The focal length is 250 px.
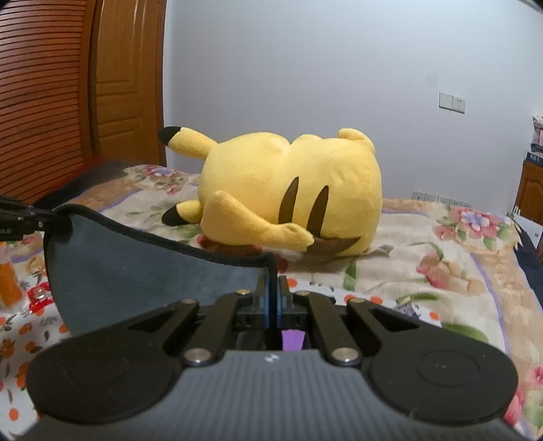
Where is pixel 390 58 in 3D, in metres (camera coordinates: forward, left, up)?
(1.093, -0.677, 0.932)

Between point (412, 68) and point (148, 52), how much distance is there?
179.0cm

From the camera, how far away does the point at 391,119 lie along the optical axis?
4.092 ft

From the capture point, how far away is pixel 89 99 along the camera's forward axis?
68.8 centimetres

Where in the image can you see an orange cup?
(8, 282)

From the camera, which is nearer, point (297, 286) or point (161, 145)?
point (297, 286)

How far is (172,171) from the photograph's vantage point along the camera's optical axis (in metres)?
0.944

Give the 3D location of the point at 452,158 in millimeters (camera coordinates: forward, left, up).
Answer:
(1177, -1073, 378)

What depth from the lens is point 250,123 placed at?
5.138 ft

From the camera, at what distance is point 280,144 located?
50.0 centimetres

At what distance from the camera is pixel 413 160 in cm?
128.8

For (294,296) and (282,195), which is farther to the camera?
(282,195)

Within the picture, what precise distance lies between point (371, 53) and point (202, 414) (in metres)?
1.591

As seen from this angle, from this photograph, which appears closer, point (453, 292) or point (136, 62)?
point (453, 292)

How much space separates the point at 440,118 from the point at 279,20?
1145 mm

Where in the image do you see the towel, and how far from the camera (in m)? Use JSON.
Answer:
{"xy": [143, 271], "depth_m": 0.181}

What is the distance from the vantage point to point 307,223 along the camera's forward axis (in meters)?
0.444

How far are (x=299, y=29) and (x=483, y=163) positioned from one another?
4.537ft

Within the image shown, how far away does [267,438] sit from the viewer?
0.031 meters
